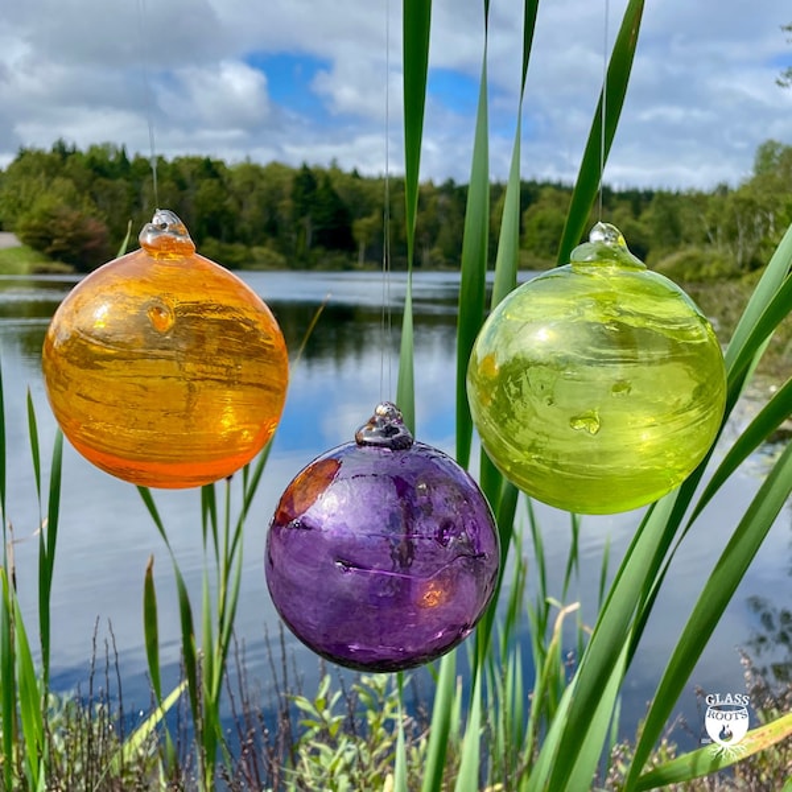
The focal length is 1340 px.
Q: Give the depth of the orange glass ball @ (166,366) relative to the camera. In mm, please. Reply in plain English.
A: The orange glass ball @ (166,366) is at a depth of 546mm.
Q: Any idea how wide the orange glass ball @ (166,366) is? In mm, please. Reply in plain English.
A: The orange glass ball @ (166,366) measures 99mm across.
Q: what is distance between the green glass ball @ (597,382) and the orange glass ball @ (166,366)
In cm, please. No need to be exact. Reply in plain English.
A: The green glass ball @ (597,382) and the orange glass ball @ (166,366) sit about 17cm from each other.
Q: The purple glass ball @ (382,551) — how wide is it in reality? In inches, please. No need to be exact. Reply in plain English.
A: A grasp on the purple glass ball @ (382,551) requires a jaw opening of about 4in.
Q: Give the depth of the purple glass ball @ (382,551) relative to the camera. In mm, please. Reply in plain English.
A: Relative to the camera, the purple glass ball @ (382,551) sits at a depth of 503mm.
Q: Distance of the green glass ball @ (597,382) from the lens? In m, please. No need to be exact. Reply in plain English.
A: The depth of the green glass ball @ (597,382) is 0.51m.
